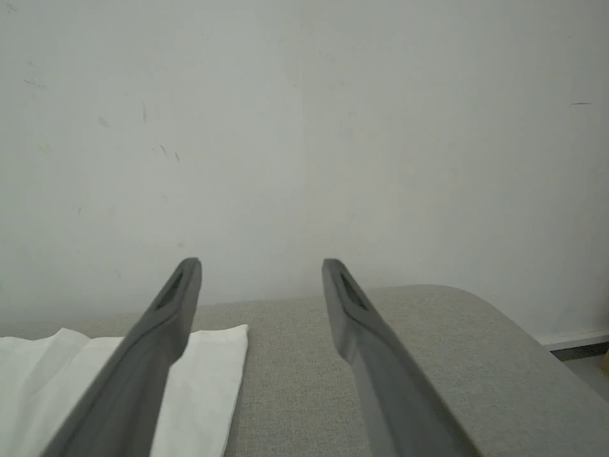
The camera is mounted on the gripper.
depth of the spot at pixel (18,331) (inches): 15
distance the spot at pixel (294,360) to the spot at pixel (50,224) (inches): 19
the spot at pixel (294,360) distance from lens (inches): 12
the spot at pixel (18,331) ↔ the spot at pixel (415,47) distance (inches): 27
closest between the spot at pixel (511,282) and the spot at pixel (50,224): spot at pixel (50,224)
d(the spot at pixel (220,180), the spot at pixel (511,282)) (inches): 23
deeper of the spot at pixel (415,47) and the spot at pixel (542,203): spot at pixel (542,203)
